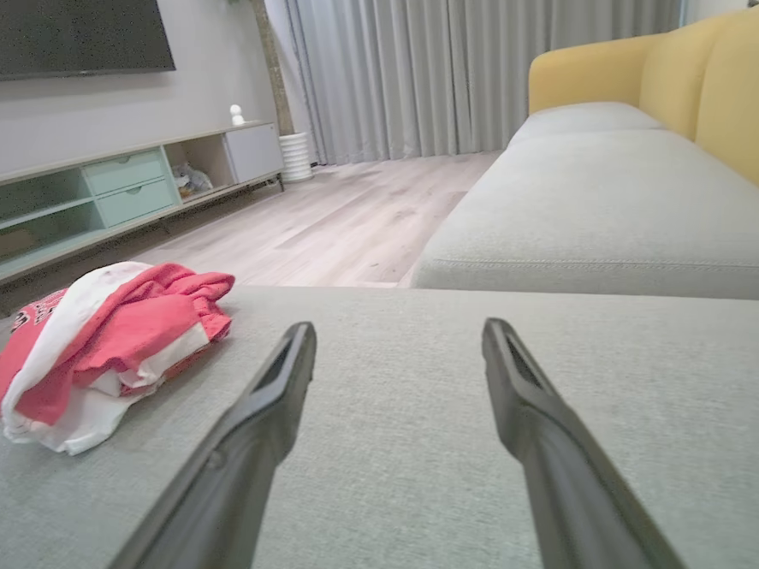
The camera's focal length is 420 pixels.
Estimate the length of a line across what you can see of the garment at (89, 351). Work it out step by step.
Actual size: about 21.4 cm
Endpoints: (1, 429), (185, 268)
Size in pixels = sqrt((185 - 1)^2 + (429 - 268)^2) = 244 px
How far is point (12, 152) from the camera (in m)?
1.83
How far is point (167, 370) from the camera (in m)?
0.33
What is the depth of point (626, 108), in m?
1.93
